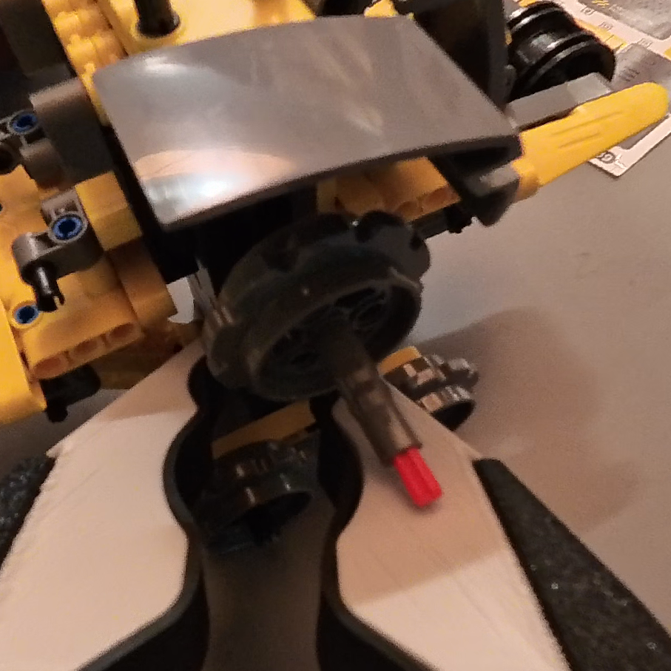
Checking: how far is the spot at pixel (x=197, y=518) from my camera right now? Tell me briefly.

The spot at pixel (x=197, y=518) sits about 13.2 cm away.

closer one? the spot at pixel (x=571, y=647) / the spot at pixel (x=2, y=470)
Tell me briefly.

The spot at pixel (x=571, y=647) is closer to the camera.

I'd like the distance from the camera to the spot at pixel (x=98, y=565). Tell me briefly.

I'd say 7.0 cm.

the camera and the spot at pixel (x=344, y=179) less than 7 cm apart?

no

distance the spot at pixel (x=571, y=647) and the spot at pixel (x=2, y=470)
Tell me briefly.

roughly 16.7 cm

